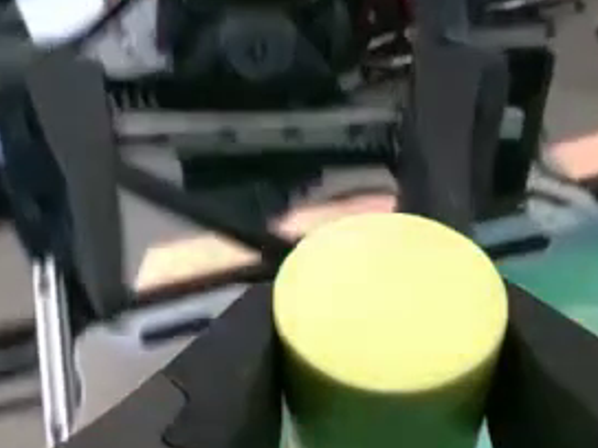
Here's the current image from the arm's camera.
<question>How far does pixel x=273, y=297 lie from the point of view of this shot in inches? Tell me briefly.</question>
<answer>3.7 inches from the camera.</answer>
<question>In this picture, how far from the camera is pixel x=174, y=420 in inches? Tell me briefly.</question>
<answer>2.5 inches from the camera.</answer>
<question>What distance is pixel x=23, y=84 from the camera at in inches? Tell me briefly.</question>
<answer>7.5 inches from the camera.</answer>
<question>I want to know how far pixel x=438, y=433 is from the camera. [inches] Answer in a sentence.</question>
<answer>It's roughly 3.5 inches from the lens.</answer>
